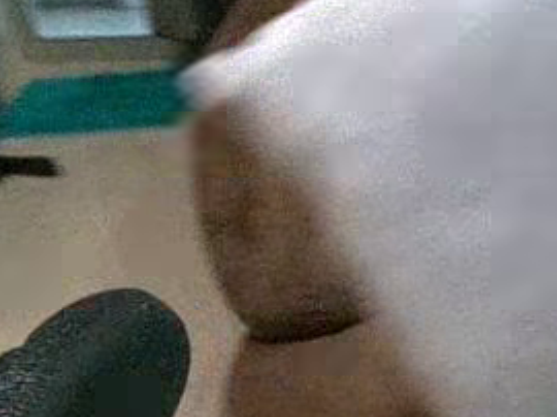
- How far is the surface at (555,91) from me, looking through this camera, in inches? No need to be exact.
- About 14in from the camera.
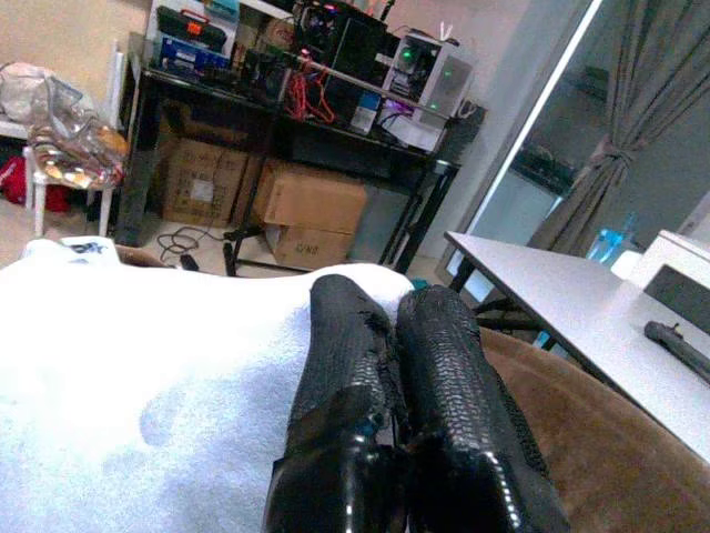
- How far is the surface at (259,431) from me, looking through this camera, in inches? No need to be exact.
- About 4in from the camera.
